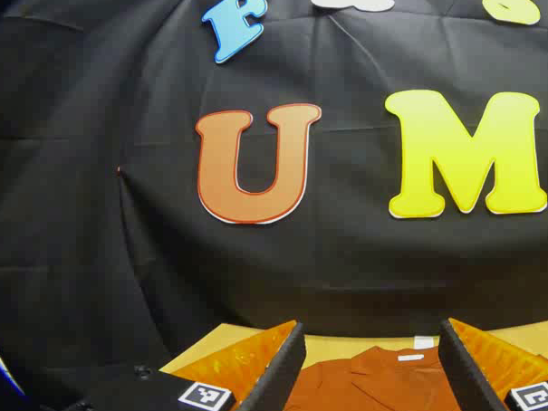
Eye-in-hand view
Prompt: Find which of the point at (x=471, y=341) and the black cloth wall @ (x=361, y=254) lies farther from the camera.
Response: black cloth wall @ (x=361, y=254)

Prompt: Depth estimate for the pale wooden table @ (x=344, y=346), please. I need it in centimeters. Just the number.
Response: 58.0

Prompt: What distance separates the pale wooden table @ (x=344, y=346) from the black cloth wall @ (x=361, y=254)? I need it in centimeters. Just the number.
Response: 25.8

Prompt: What's the z-distance of the point at (x=210, y=343) from the camera? I need it in centimeters. Just the number.
Response: 65.1

Prompt: Measure how far the point at (x=471, y=341) and the point at (x=266, y=92) are from each other. I need it in centimeters. Just the number.
Response: 67.2

Prompt: What's the range from the camera to the point at (x=459, y=370)? I need it in centimeters. Just the number.
Response: 7.9

